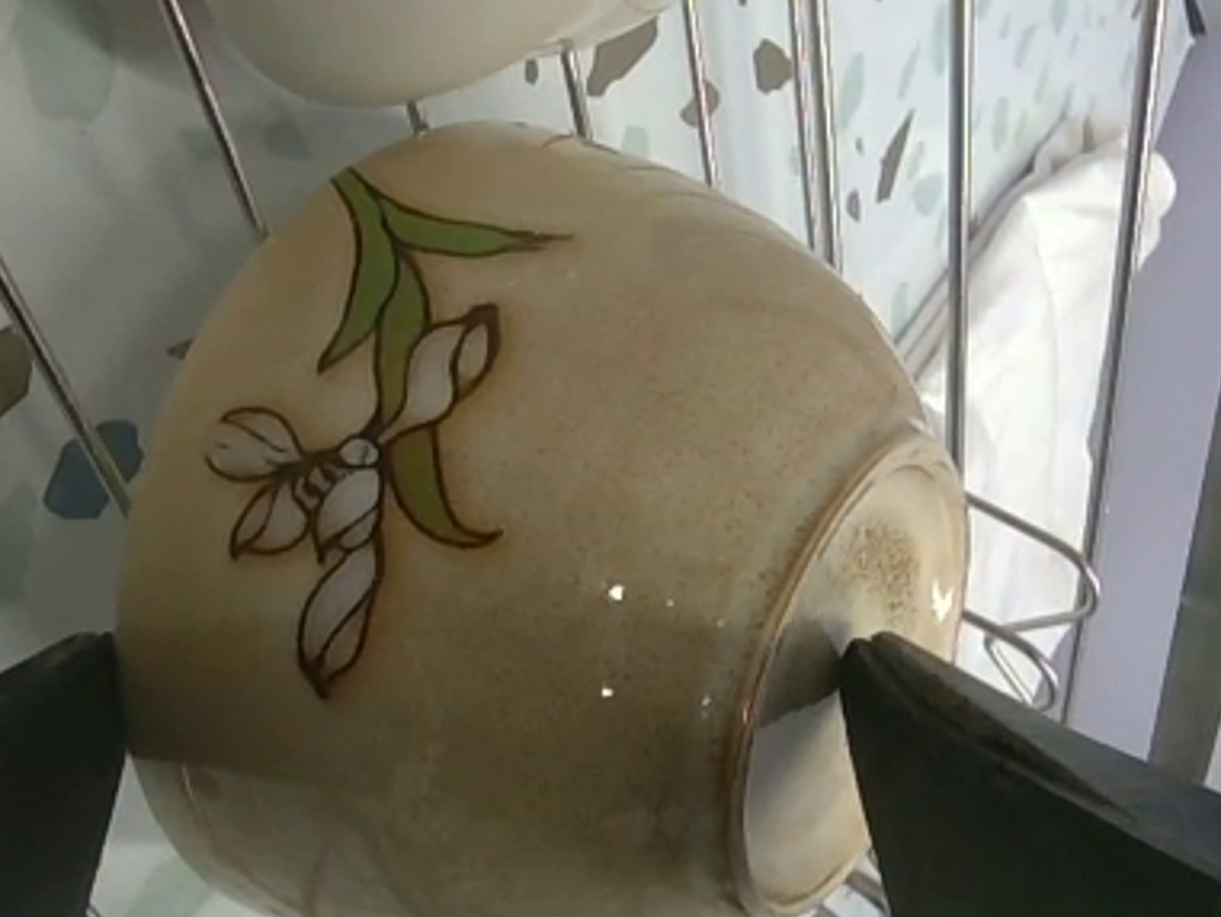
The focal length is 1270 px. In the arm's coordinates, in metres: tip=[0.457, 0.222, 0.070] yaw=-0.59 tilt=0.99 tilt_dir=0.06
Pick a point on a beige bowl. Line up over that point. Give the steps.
Beige bowl: pixel (539, 472)
Where the gripper would land: (471, 658)
Gap right in the picture: about -0.016 m, after correcting for the viewing angle (in raw pixels, the point is right of the landing spot)
Gap up in the picture: about 0.033 m
Picture right, in the arm's axes = (cos(yaw), sin(yaw)) = (cos(-0.59), sin(-0.59)) = (0.831, -0.556)
Picture up, in the arm's axes = (-sin(yaw), cos(yaw)) = (0.556, 0.831)
Move = gap right * picture right + gap up * picture up = -0.016 * (0.831, -0.556) + 0.033 * (0.556, 0.831) = (0.005, 0.036) m
New position = tip + move = (0.457, 0.222) + (0.005, 0.036) = (0.462, 0.258) m
Distance to move = sqrt(0.005^2 + 0.036^2) = 0.036 m
Lined up already (within 0.02 m)? 0.036 >= 0.02, so no
